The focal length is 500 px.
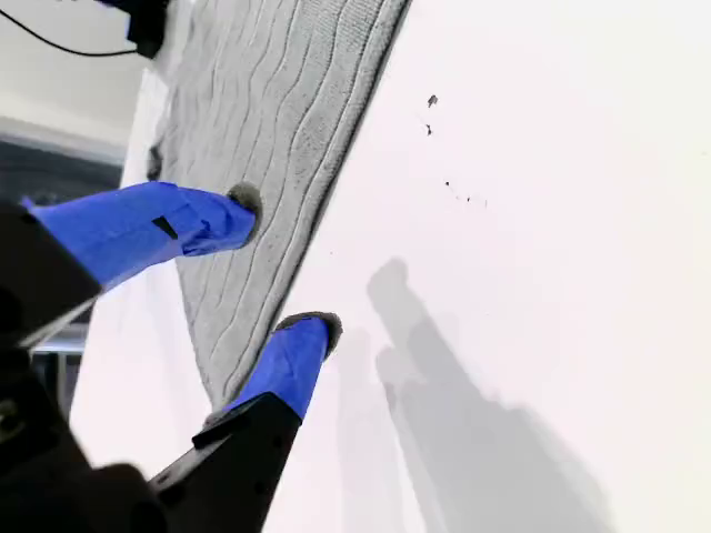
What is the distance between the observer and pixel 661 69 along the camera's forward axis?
0.083 m

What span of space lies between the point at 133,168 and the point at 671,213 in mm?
468

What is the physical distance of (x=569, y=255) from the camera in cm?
9.3

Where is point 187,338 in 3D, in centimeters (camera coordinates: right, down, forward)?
(-9.1, 3.8, 26.4)

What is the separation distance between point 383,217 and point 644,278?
0.072 meters

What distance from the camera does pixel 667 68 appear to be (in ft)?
0.272

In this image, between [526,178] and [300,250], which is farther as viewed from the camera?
[300,250]

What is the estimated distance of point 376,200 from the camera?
0.473 feet

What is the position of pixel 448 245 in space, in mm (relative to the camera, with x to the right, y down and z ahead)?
(21, -5, 118)

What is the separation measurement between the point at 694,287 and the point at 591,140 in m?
0.032

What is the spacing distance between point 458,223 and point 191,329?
0.185 m

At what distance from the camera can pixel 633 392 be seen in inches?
3.21

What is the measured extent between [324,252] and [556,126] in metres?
0.085

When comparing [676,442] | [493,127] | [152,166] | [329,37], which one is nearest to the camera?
[676,442]

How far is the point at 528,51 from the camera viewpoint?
10.6 cm

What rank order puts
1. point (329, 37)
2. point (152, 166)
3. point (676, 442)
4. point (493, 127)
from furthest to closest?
point (152, 166)
point (329, 37)
point (493, 127)
point (676, 442)

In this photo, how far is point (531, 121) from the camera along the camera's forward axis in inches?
4.07

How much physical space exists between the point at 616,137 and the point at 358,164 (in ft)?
0.262

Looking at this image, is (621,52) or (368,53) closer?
(621,52)

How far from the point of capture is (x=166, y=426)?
0.277 meters

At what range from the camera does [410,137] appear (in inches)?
5.30

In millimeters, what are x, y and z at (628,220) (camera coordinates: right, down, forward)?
(45, -8, 85)

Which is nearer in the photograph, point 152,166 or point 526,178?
point 526,178
